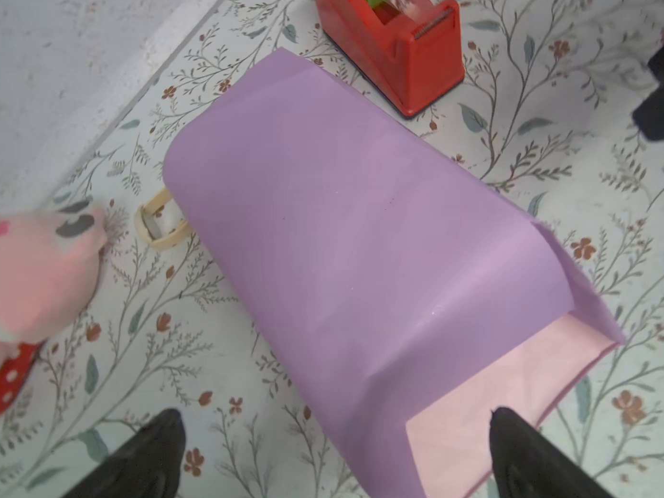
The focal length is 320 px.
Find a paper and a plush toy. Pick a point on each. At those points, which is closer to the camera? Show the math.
Paper: at (357, 258), depth ≈ 16.4 cm
Plush toy: at (23, 278), depth ≈ 23.7 cm
Compare the depths: 16.4 < 23.7
Answer: paper
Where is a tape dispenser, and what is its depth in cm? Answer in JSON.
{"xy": [405, 59], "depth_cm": 23.3}
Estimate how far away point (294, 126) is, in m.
0.200
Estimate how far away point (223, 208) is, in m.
0.196
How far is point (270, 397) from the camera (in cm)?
23.1
